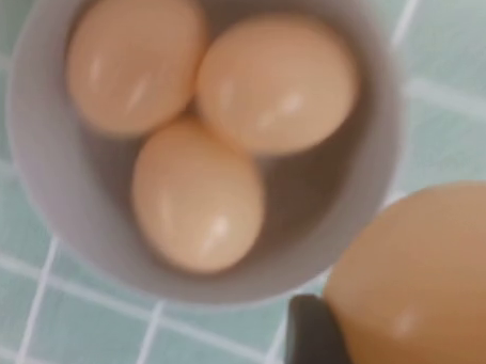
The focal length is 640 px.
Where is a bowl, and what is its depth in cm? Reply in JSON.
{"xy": [37, 117], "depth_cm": 21.8}
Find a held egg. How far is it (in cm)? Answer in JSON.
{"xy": [448, 311], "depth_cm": 10.1}
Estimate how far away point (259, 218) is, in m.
0.218
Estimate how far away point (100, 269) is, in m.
0.215
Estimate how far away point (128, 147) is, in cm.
24.1
